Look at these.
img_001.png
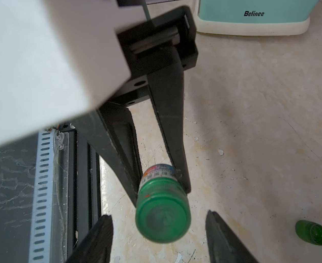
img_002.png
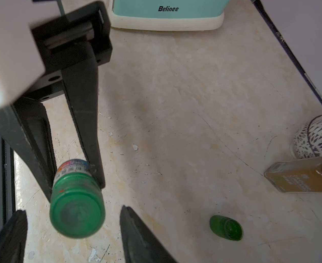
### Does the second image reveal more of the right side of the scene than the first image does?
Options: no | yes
yes

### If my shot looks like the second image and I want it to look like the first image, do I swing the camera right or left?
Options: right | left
left

